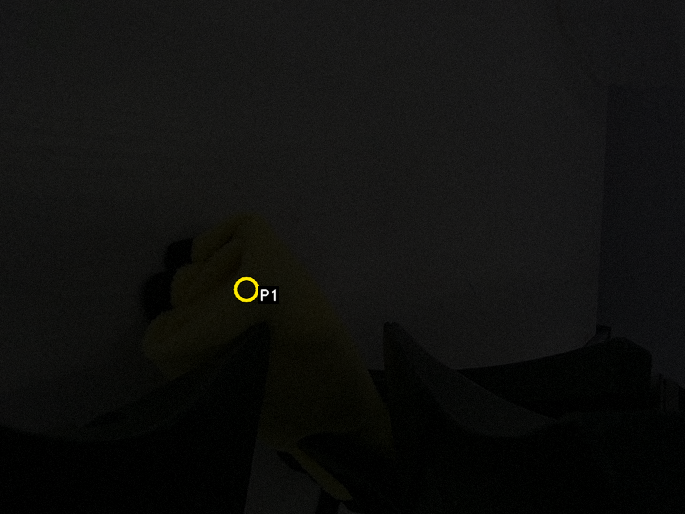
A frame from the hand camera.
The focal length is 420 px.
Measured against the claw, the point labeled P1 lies left.
